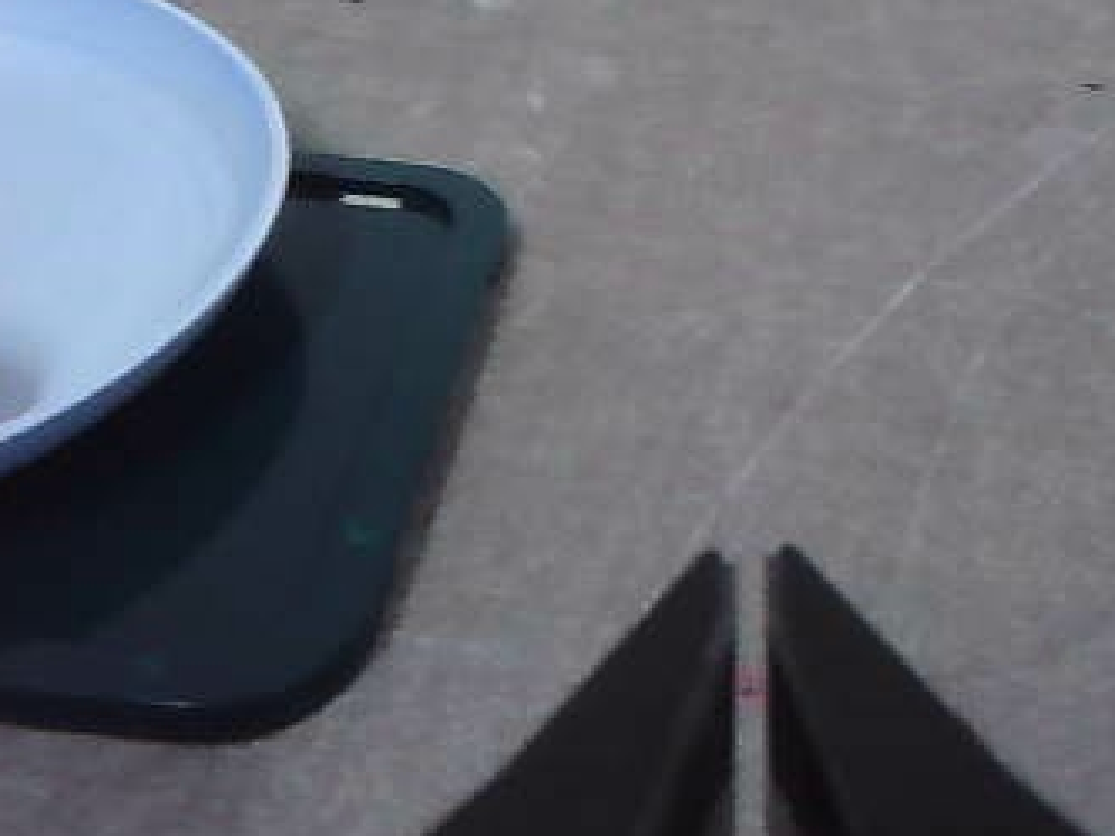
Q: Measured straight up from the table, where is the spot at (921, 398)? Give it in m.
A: ~0.000 m.
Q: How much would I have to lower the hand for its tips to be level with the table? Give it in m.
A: ~0.113 m.
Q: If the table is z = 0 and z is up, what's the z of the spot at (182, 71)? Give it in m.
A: ~0.024 m.
